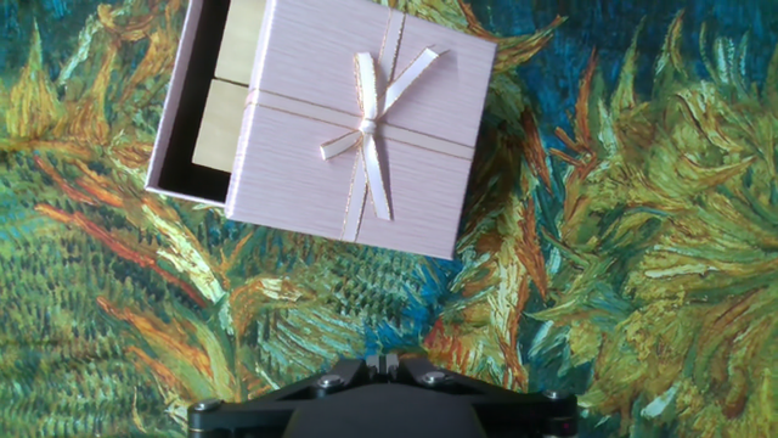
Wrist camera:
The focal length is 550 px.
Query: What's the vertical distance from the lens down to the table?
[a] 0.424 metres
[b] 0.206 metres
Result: [a] 0.424 metres
